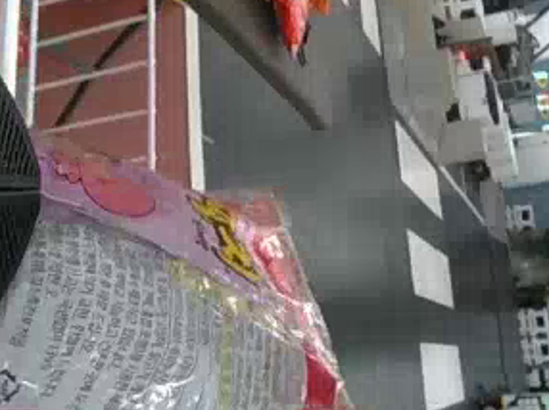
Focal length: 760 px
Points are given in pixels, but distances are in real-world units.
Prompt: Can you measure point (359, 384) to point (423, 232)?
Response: Looks like 2.18 meters.

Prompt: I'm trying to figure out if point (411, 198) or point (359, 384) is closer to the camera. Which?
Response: Point (359, 384) is closer.

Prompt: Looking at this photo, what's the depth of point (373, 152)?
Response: About 5.28 meters.

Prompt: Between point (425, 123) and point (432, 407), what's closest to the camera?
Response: Closer: point (432, 407)

